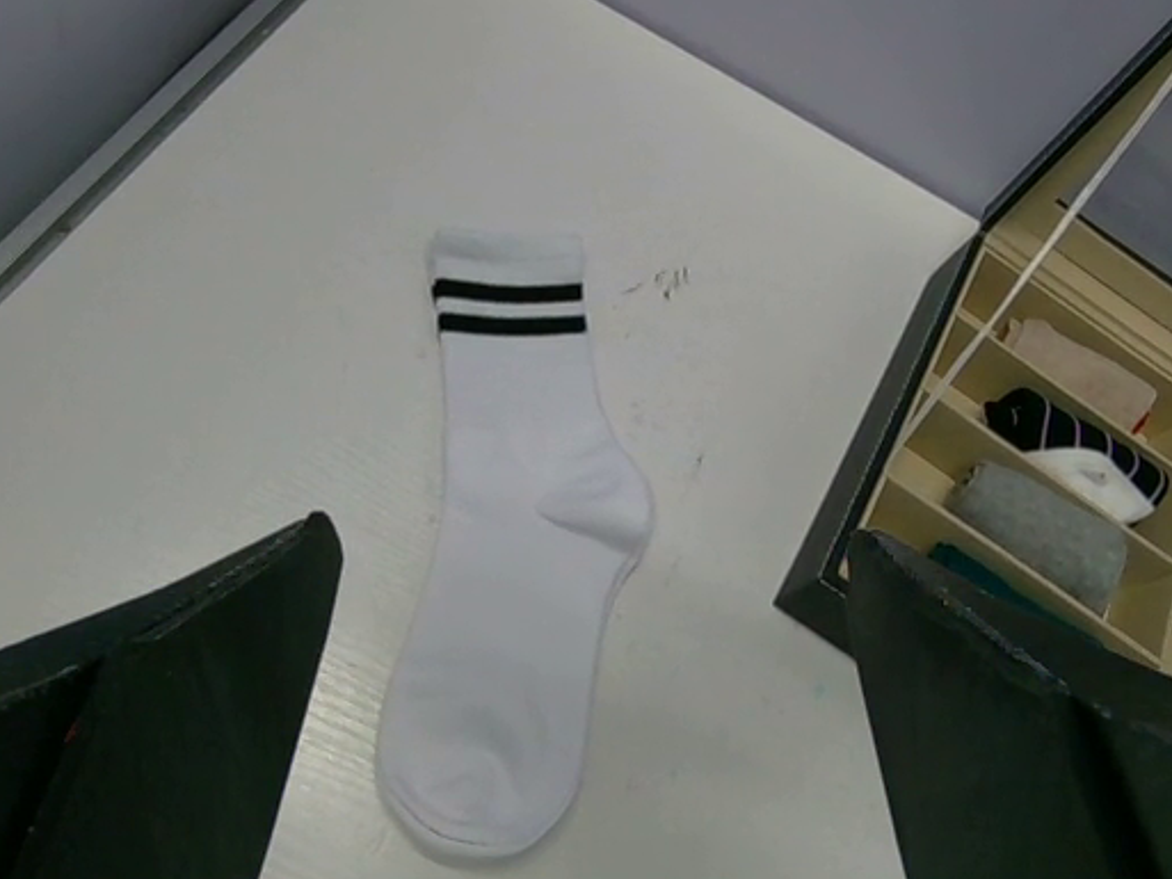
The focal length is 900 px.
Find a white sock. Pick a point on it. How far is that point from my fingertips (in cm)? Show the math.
Where the fingertips would meet: at (588, 546), depth ≈ 14.9 cm
White sock: at (517, 597), depth ≈ 37.9 cm
Forward = object depth − fingertip depth = 37.9 − 14.9 = 23.0 cm
Right of the fingertips ≈ -3.9 cm
Down from the fingertips ≈ 4.9 cm
Distance = √(forward² + right² + down²) = √(23.0² + (-3.9)² + 4.9²) = 23.8 cm
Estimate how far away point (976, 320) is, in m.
0.506
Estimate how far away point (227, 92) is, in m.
0.442
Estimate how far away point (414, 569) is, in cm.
37.5
